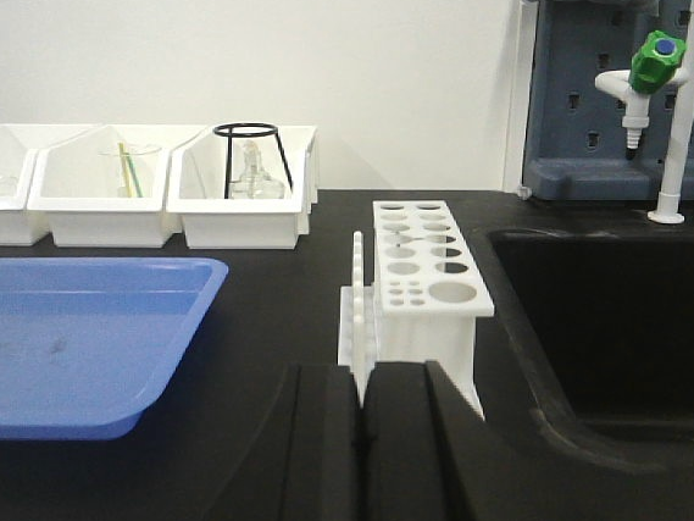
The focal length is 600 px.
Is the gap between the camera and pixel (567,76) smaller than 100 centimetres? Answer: yep
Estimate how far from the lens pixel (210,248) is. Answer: 72.6 centimetres
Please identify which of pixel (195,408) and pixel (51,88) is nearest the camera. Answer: pixel (195,408)
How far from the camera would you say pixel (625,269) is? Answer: 75.9 centimetres
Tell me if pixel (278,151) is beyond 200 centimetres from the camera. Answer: nope
